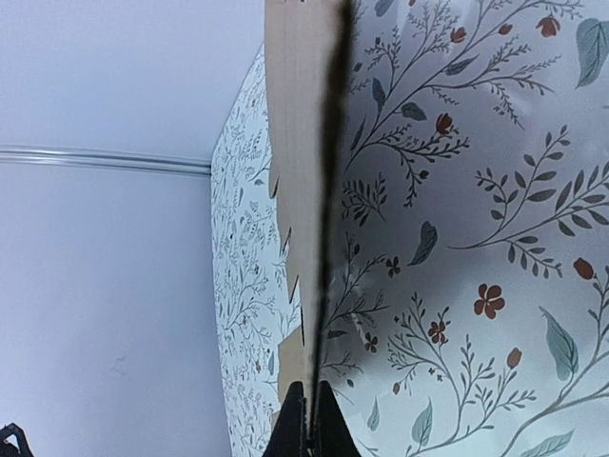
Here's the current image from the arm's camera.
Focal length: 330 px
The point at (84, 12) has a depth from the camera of 0.326 meters.
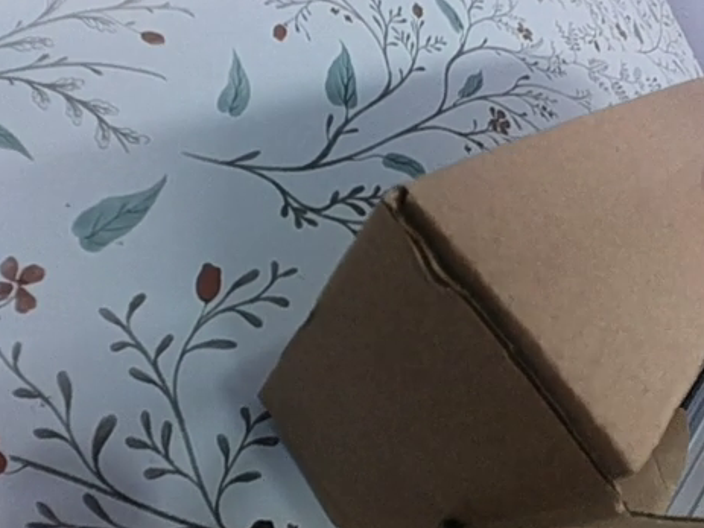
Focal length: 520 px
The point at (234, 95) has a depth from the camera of 0.165 meters.
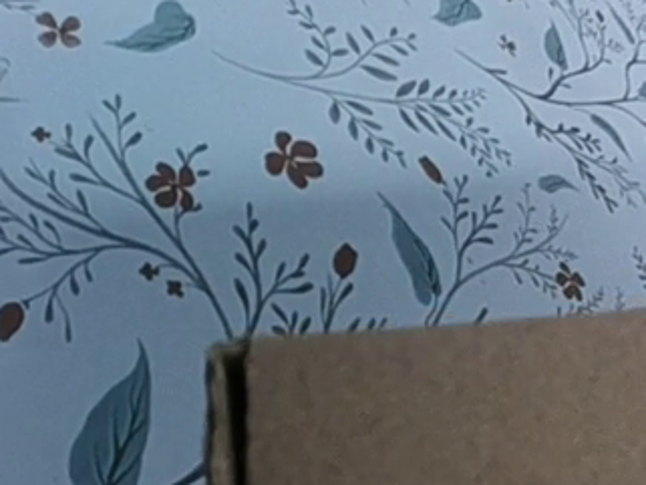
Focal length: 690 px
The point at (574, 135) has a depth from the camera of 0.261 meters.
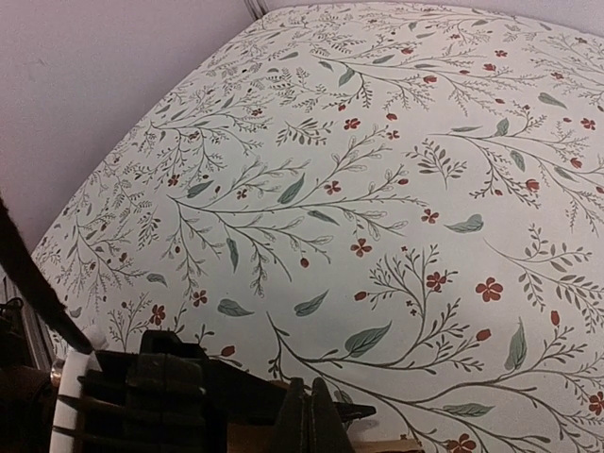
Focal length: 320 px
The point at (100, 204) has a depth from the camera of 0.391 meters.
